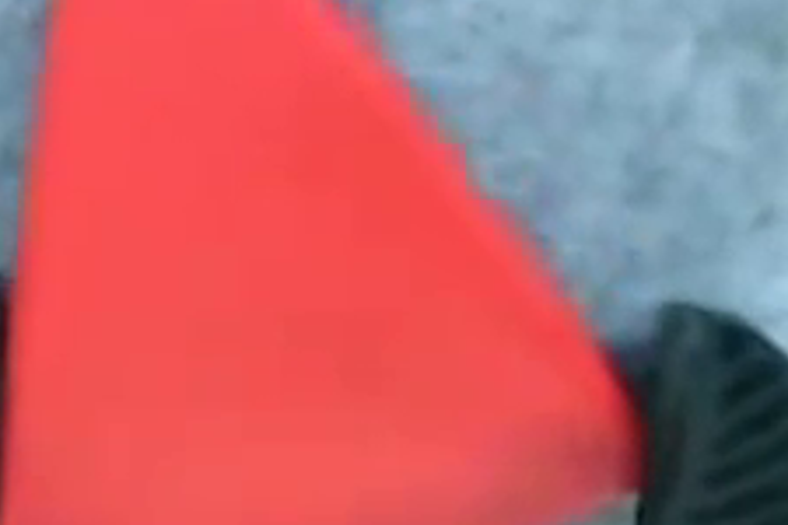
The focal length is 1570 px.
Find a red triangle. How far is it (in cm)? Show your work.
Position in the image: (313, 390)
Edge pixels: (18, 286), (608, 364)
Size in pixels = √((608 - 18)² + (364 - 286)²) = 595 px
Actual size ≈ 4.1 cm
Distance from the camera = focal length · actual size / size in pixels = 1570 · 4.1 / 595 = 10.8 cm
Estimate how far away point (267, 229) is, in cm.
10.3
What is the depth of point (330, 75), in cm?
10.0
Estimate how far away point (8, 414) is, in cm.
11.0
